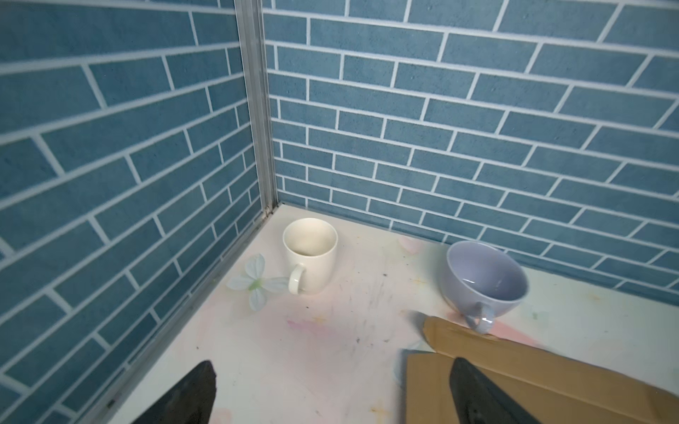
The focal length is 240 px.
[request] If this photo were rotated 90 degrees clockwise, would the cream mug located at (309, 236) be below or above the lilac ceramic mug located at (482, 280)?
[reply] Above.
[request] If a tape measure were stretched from the lilac ceramic mug located at (482, 280) to the cream mug located at (309, 236), which way would it unroll in the image, right or left?
[reply] Left.
